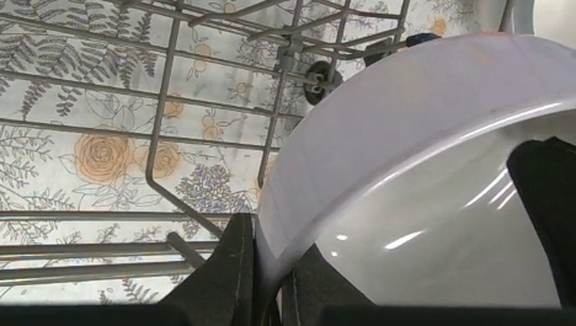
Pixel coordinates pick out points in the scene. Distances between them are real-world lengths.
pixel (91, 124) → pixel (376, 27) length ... 259 mm.
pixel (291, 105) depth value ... 433 mm.
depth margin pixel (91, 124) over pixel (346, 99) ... 228 mm.
